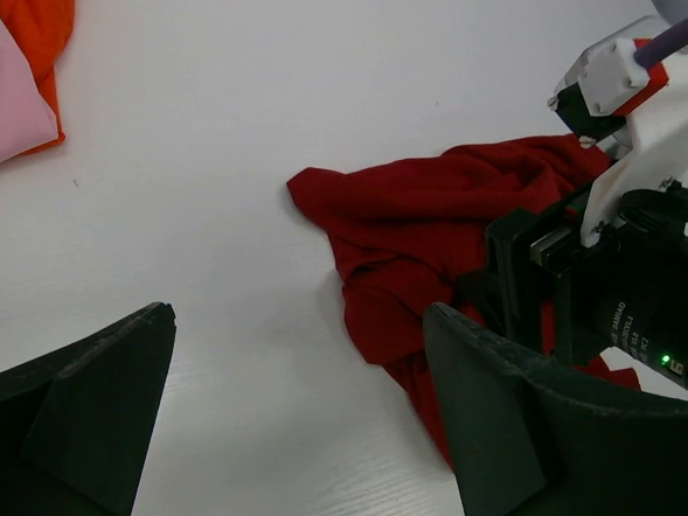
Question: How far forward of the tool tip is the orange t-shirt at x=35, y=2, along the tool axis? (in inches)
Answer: 12.5 in.

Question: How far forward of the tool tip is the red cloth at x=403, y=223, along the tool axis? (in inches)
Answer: 7.3 in.

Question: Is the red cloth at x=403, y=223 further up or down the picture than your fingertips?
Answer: Up.

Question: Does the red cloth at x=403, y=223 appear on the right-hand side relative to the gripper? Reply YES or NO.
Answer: YES.

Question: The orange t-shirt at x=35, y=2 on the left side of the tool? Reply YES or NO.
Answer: YES.

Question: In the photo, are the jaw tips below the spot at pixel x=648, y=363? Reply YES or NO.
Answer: NO.

